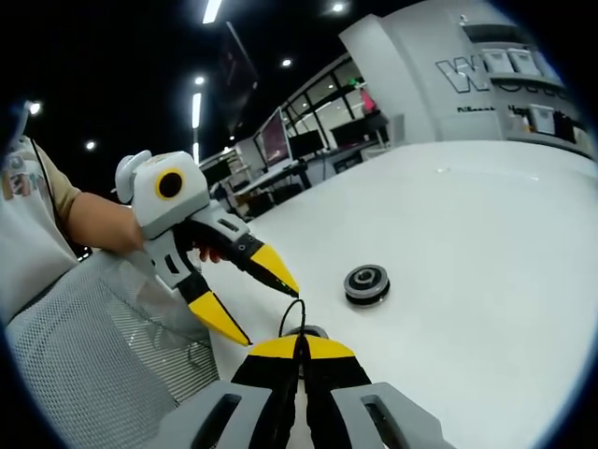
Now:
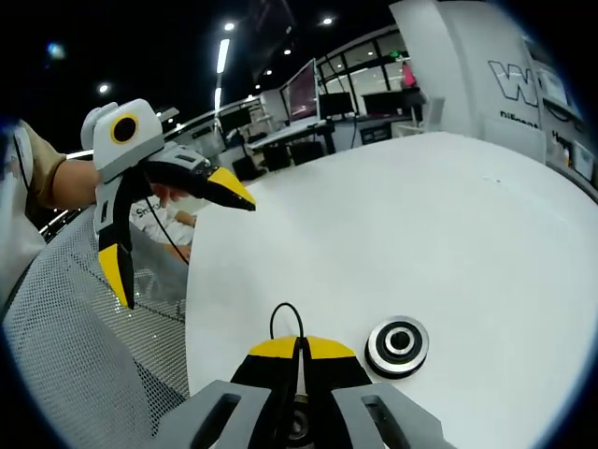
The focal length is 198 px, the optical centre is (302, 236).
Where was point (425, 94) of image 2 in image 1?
[386, 114]
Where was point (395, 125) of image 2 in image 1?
[364, 152]
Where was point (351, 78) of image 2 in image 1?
[317, 114]
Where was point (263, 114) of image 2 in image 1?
[241, 164]
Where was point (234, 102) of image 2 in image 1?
[212, 156]
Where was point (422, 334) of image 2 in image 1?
[380, 269]
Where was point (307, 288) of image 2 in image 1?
[300, 274]
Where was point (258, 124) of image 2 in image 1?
[237, 175]
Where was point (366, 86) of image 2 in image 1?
[332, 120]
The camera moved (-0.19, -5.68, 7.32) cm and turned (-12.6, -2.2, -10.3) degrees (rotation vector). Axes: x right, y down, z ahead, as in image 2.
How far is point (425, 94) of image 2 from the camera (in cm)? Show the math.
Same point in image 1: (386, 114)
Lens distortion: too large to triangulate
Estimated depth: about 140.1 cm
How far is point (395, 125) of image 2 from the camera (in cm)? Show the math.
Same point in image 1: (364, 152)
Lens distortion: too large to triangulate
Estimated depth: about 168.6 cm
